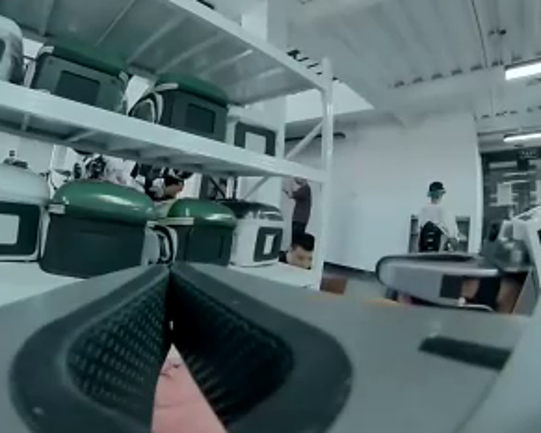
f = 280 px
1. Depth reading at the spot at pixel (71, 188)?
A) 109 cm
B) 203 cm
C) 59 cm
C)
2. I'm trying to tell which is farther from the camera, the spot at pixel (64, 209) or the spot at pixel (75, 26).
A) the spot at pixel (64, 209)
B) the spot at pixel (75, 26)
B)
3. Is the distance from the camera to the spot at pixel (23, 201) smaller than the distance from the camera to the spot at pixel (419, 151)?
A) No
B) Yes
B)
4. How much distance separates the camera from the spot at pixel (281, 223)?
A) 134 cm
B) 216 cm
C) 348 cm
A)
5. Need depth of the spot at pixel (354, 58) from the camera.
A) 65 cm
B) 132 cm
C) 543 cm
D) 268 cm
D)
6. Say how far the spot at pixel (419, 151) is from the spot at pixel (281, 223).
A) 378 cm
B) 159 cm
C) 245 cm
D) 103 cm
A)
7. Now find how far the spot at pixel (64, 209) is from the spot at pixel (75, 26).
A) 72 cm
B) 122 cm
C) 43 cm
A)
